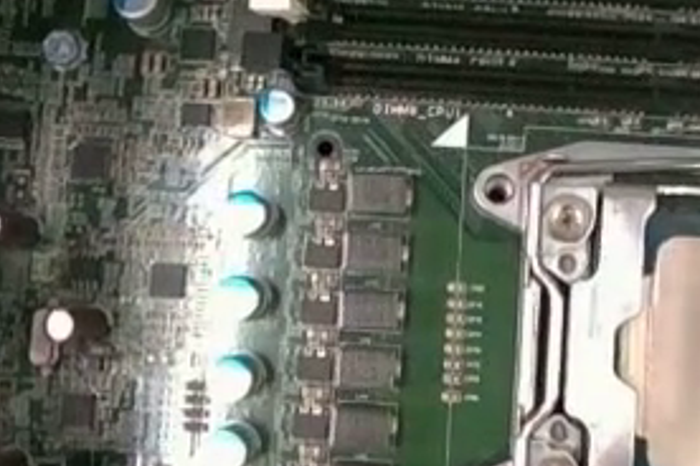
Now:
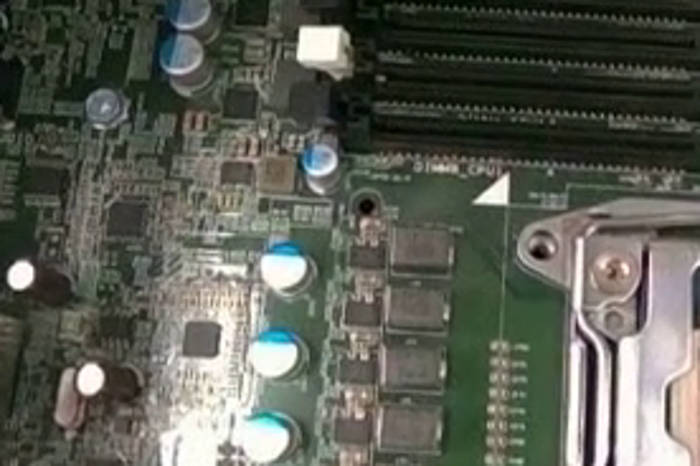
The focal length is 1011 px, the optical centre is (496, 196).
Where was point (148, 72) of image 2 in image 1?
[104, 11]
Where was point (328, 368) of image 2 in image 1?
[290, 308]
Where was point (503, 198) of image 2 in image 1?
[461, 140]
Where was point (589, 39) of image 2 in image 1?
out of view
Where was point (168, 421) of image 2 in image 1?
[138, 359]
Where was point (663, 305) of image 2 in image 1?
[615, 250]
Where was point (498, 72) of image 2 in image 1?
[457, 12]
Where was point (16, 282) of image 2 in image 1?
out of view
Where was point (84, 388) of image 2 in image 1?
[55, 334]
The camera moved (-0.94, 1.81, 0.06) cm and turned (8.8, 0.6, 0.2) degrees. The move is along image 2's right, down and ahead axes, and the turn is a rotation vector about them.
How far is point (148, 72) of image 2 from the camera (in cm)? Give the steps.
In image 1: (104, 11)
Lens distortion: small
Without the rotation = (104, 11) rotated by (-8.8, -0.6, -0.2) degrees = (98, 169)
Disparity in y = 169 - 72 = 97 px
Pixels from centre = 169 - 196 = -27 px
Depth = (focal length × move down - pixels from centre × move ahead) / disparity = (1011 × 1.81 - (-27) × 0.06) / 97 = (1829.91 - (-1.62)) / 97 = 1831.53 / 97 = 18.9 cm
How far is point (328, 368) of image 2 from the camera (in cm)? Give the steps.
In image 1: (290, 308)
Lens distortion: small
Without the rotation = (290, 308) rotated by (-8.8, -0.6, -0.2) degrees = (273, 470)
Disparity in y = 470 - 368 = 102 px
Pixels from centre = 470 - 196 = 274 px
Depth = (focal length × move down - pixels from centre × move ahead) / disparity = (1011 × 1.81 - 274 × 0.06) / 102 = (1829.91 - 16.44) / 102 = 1813.47 / 102 = 17.8 cm
